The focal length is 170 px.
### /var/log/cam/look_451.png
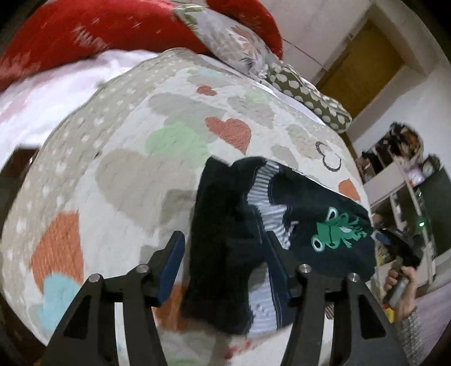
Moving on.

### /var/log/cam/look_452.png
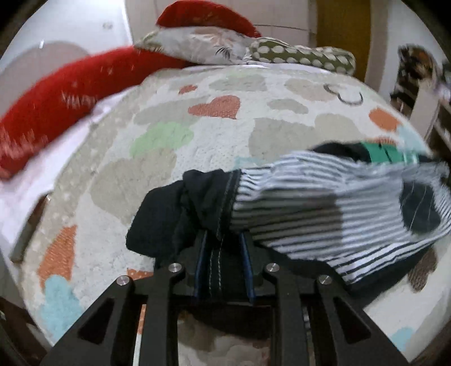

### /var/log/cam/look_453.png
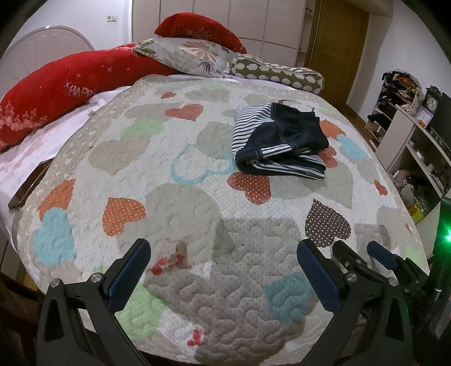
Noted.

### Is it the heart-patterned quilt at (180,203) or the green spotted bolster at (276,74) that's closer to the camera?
the heart-patterned quilt

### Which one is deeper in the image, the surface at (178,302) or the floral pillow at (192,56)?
the floral pillow at (192,56)

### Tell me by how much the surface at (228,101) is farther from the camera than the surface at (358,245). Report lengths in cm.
25.3 centimeters

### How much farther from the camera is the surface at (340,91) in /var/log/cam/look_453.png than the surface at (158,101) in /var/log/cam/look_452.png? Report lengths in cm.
177.9 centimeters

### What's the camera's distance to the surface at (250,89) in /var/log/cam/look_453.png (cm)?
52.9 centimeters

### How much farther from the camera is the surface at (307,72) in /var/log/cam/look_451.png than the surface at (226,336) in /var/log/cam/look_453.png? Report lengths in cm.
142.6 centimeters

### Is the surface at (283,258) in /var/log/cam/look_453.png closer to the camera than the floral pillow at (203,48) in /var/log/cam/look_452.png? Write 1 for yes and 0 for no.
1

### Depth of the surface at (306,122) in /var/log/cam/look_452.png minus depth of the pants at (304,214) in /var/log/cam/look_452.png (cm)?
11.3 centimeters

